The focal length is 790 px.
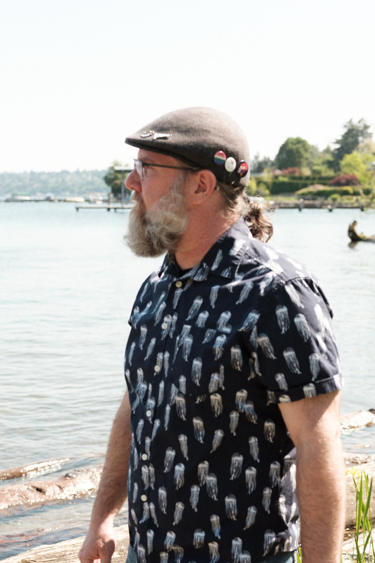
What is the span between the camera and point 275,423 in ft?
7.42

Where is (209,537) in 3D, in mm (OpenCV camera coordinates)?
(63, 732, 2212)

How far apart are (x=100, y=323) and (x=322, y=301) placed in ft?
67.7

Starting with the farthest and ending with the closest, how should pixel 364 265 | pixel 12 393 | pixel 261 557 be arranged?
pixel 364 265 → pixel 12 393 → pixel 261 557

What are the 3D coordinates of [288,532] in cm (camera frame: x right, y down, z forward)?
(30, 74, 228)

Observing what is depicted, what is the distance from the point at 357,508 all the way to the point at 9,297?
2602 cm

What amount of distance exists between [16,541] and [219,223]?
5.08m

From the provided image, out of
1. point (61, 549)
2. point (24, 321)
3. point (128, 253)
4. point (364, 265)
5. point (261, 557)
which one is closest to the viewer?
point (261, 557)

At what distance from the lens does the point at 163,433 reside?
2.35 m

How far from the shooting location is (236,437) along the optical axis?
2236mm

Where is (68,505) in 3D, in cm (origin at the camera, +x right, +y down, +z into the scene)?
(-119, 223, 768)

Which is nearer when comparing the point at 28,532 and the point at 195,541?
the point at 195,541

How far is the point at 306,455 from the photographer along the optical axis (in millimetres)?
2147

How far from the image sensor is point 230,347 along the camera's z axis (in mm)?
2222

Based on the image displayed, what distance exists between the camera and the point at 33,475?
8.76 m

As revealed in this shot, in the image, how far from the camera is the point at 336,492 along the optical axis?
2.15 meters

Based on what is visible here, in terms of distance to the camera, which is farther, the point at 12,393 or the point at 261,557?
the point at 12,393

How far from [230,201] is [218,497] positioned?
3.07 feet

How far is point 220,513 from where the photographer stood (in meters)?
2.22

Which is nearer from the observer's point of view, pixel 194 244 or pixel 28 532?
pixel 194 244

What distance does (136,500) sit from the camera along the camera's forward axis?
247cm

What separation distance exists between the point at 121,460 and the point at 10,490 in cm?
515

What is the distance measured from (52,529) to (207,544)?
17.0 ft
